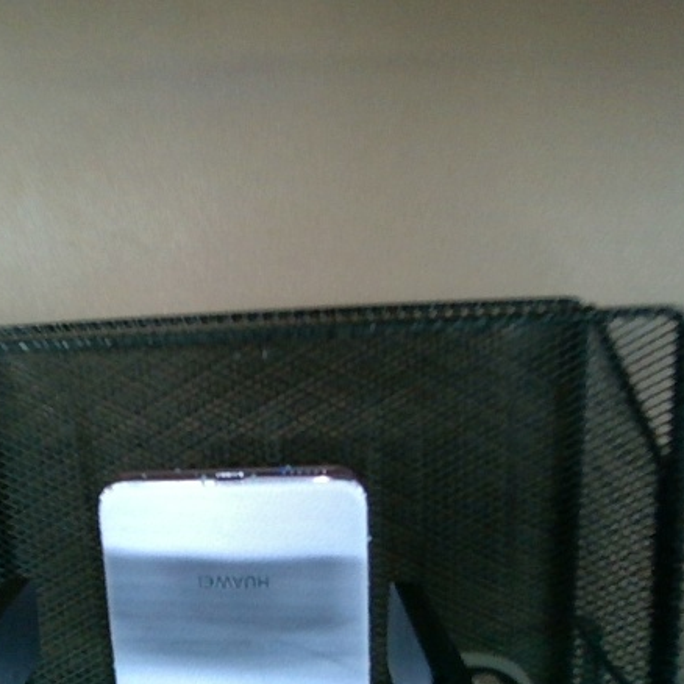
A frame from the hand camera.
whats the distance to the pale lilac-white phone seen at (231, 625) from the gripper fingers 0.010m
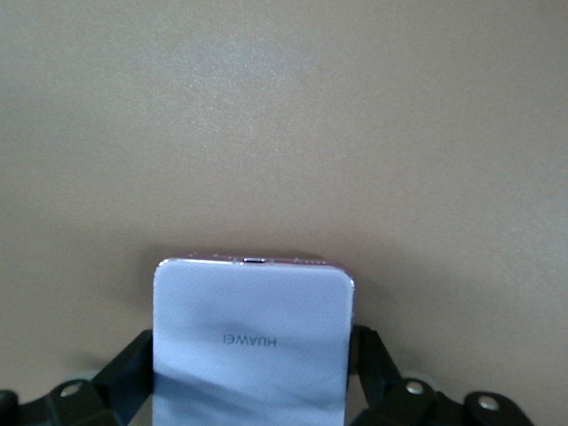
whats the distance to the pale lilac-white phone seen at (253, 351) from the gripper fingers 0.040m
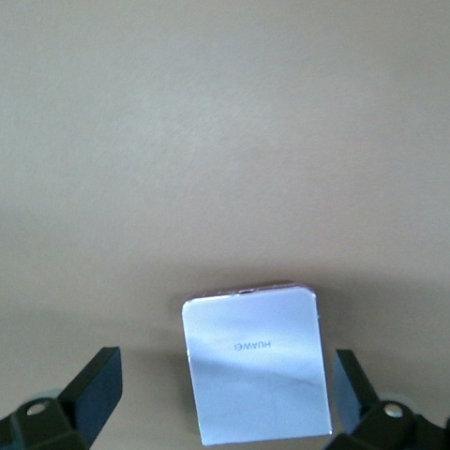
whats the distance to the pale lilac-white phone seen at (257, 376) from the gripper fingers 0.027m
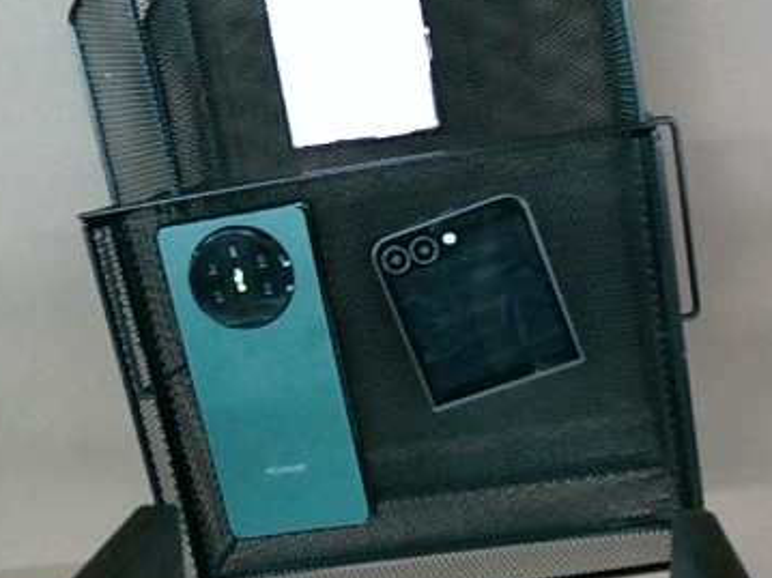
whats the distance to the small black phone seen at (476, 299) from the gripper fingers 0.203m
